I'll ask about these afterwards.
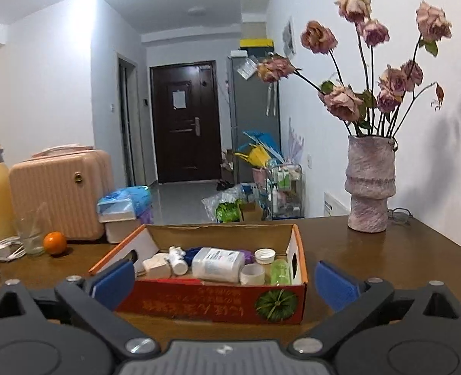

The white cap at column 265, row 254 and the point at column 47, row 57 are 3260 mm apart.
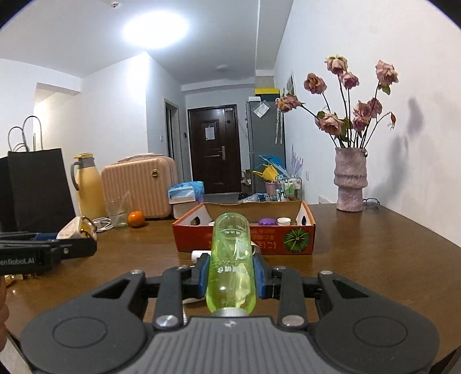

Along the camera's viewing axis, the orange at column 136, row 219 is 704 mm out.
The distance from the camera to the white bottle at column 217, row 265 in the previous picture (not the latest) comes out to 474 mm.
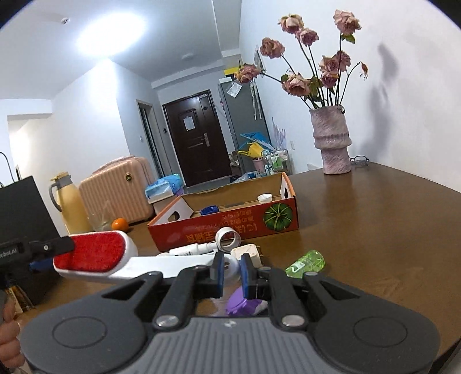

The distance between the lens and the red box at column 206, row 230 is 437 mm.
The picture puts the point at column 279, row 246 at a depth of 377 mm.
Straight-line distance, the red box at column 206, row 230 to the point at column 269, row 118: 2665 mm.
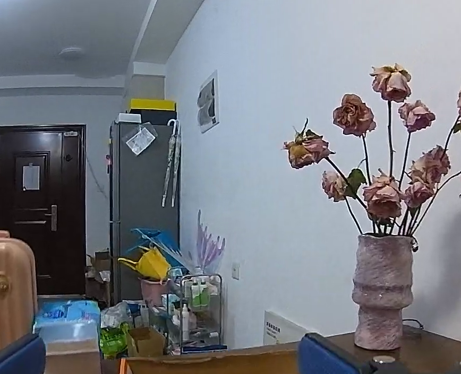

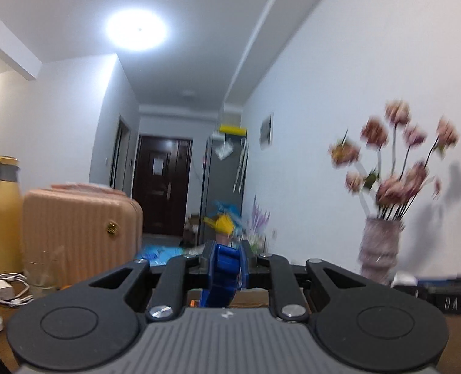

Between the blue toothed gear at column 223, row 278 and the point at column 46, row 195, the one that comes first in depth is the blue toothed gear at column 223, row 278.
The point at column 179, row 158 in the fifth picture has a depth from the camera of 4668 mm.
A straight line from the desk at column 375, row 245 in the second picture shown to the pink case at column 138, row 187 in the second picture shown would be 786 mm long.
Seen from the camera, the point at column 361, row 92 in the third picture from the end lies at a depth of 626 mm.
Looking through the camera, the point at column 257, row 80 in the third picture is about 2555 mm away.
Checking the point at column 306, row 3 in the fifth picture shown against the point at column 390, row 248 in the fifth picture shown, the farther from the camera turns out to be the point at column 306, row 3 in the fifth picture shown.
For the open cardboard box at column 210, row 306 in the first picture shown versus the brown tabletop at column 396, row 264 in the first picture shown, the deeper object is the brown tabletop.
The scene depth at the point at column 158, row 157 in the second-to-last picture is 3215 mm.
